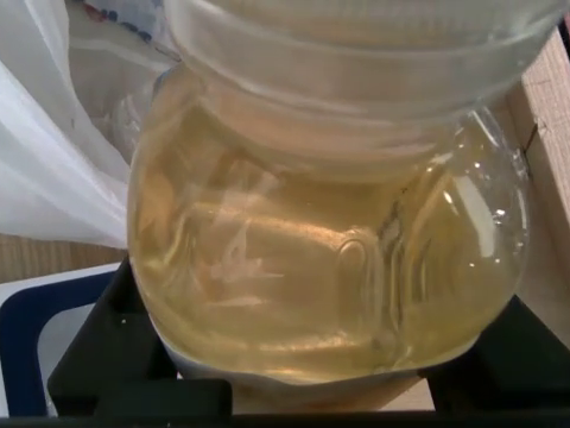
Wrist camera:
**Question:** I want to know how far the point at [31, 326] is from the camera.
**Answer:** ~130 mm.

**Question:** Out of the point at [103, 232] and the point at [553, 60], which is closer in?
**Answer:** The point at [103, 232].

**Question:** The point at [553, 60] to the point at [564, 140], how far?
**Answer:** ~53 mm.

